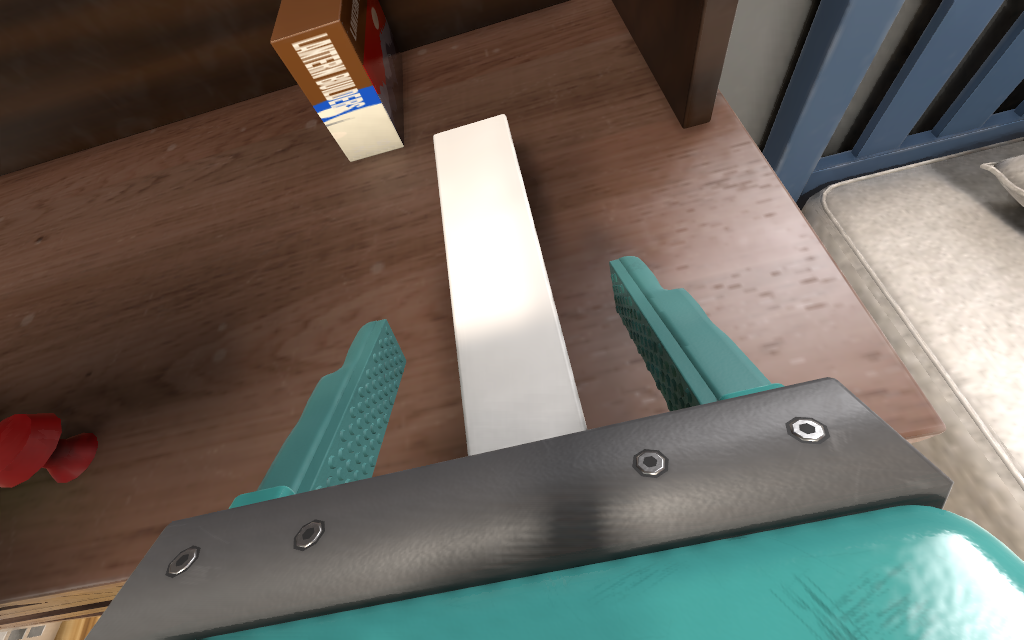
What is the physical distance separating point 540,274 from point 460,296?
0.095 feet

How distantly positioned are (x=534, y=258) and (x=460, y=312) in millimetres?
32

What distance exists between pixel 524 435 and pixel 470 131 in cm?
13.8

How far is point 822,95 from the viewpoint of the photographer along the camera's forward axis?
0.49 meters

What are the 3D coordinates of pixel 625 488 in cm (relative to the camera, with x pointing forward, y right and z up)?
(5.5, 1.5, -2.2)

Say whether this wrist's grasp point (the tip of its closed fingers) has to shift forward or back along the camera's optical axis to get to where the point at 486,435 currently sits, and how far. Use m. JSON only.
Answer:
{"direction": "back", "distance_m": 0.031}

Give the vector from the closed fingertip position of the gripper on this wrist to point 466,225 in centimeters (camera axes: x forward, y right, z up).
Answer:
(0.9, -1.4, 3.4)

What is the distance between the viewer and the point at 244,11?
379 mm

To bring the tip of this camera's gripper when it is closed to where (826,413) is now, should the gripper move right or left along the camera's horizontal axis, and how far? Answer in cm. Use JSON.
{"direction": "right", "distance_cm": 4.6}

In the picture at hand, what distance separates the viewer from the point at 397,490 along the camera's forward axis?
0.212 ft

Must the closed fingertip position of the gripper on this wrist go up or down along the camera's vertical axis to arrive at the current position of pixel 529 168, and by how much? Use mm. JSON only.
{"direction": "up", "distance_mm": 111}

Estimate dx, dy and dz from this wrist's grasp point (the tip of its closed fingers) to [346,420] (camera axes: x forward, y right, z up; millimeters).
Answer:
(-44, -39, -28)

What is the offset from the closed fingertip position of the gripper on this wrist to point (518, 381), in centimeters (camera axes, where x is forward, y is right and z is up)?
(-2.6, 0.6, -2.1)

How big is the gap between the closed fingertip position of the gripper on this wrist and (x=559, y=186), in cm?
17.6

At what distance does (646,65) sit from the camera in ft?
1.12

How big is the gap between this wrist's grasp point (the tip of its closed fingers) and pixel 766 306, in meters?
0.16

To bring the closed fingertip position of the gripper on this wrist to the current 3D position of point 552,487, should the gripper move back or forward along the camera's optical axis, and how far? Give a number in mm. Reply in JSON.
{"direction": "back", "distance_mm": 95}

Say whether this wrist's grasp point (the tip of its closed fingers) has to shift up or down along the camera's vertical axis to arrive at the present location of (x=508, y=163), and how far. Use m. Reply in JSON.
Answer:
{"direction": "up", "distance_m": 0.062}

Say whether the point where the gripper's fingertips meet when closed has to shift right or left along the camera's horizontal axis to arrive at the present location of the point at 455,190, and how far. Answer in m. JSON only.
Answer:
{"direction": "left", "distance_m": 0.020}

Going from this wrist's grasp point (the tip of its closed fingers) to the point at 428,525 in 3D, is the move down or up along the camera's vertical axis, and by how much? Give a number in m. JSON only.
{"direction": "down", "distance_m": 0.031}
